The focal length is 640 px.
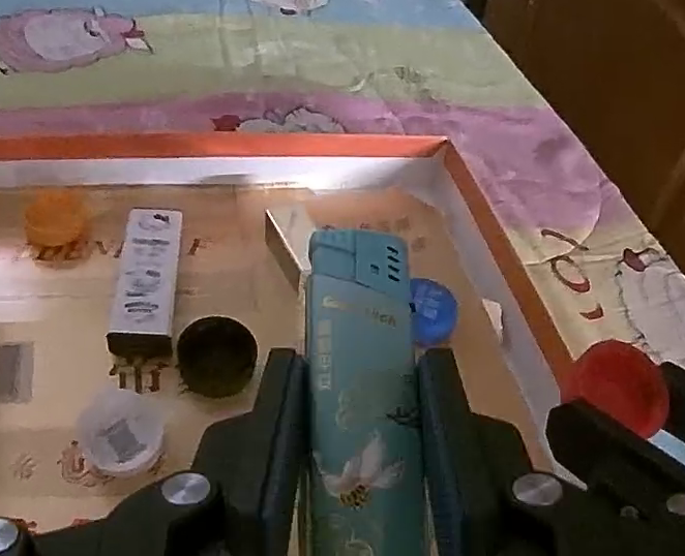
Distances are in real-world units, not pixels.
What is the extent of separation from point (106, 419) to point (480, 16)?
116.7 centimetres

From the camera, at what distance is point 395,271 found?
136 millimetres

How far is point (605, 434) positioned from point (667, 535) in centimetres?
6.4

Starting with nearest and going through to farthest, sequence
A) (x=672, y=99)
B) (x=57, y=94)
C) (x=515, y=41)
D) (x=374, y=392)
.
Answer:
(x=374, y=392)
(x=57, y=94)
(x=672, y=99)
(x=515, y=41)

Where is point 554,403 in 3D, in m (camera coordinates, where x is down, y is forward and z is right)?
(0.053, 0.248, 0.086)

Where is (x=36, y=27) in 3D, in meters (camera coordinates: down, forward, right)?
(-0.180, 0.407, -0.230)

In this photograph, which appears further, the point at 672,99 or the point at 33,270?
the point at 672,99

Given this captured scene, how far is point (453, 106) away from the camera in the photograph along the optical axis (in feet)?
1.393

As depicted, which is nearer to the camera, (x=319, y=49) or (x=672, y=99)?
(x=319, y=49)

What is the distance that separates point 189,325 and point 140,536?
6.58 inches

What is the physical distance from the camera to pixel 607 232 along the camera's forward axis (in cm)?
35.9

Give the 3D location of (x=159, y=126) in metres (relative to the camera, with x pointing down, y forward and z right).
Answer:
(-0.085, 0.347, -0.105)

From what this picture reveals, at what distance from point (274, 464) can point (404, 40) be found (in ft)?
1.490

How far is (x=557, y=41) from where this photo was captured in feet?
2.930

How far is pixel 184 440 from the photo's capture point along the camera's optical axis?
0.219 meters

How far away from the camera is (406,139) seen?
322 mm

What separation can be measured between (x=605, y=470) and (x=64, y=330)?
0.661 feet

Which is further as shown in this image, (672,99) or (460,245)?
(672,99)

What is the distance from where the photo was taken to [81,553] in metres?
0.075

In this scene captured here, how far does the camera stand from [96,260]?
0.267 m

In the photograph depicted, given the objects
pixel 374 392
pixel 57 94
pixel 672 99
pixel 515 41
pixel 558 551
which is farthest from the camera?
pixel 515 41

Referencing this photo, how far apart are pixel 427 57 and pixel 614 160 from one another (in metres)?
0.425

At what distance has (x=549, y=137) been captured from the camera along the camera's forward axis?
42.2cm
